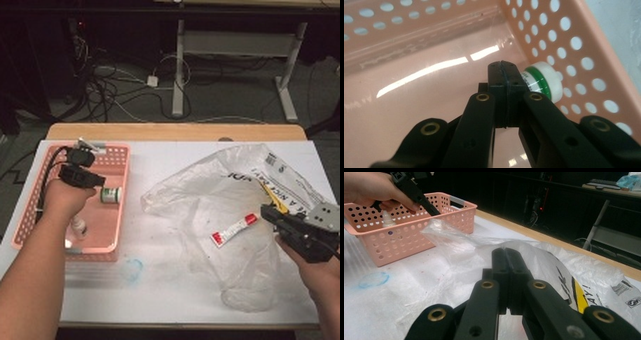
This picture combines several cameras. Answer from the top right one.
Do you think pixel (x=595, y=117) or pixel (x=597, y=114) is closer to the camera?
A) pixel (x=595, y=117)
B) pixel (x=597, y=114)
-> A)
Give me the range from the camera to the green-banded bottle at (x=541, y=81).
A) 23 centimetres
B) 42 centimetres
C) 7 centimetres
D) 12 centimetres
-> D)
how far away is pixel (x=376, y=99) from the camera in this shot
A) 14 centimetres
B) 7 centimetres
-> A)
Which is the far one, pixel (x=413, y=112) or pixel (x=599, y=15)?
A) pixel (x=599, y=15)
B) pixel (x=413, y=112)
-> A)
